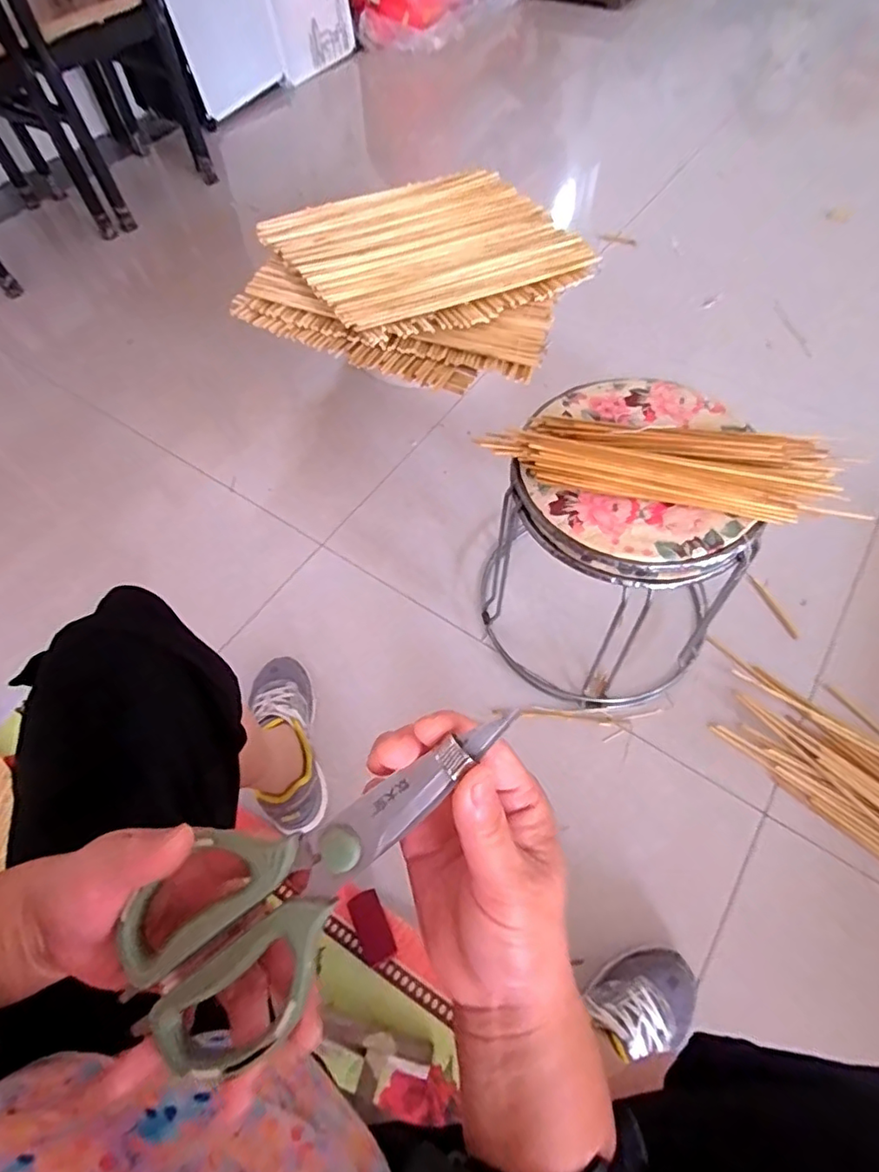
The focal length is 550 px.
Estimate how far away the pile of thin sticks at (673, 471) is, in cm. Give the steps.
Opposite edges: (480, 446), (839, 486)
Actual size ≈ 39.3 cm
Size in pixels = sqrt((839 - 480)^2 + (486 - 446)^2) = 361 px
Depth = focal length * actual size / size in pixels = 550 * 39.3 / 361 = 59.9 cm
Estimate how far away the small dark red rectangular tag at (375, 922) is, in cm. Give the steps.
Opposite edges: (359, 892), (384, 963)
Actual size ≈ 9.3 cm
Size in pixels = sqrt((384 - 359)^2 + (963 - 892)^2) = 75 px
Depth = focal length * actual size / size in pixels = 550 * 9.3 / 75 = 68.2 cm
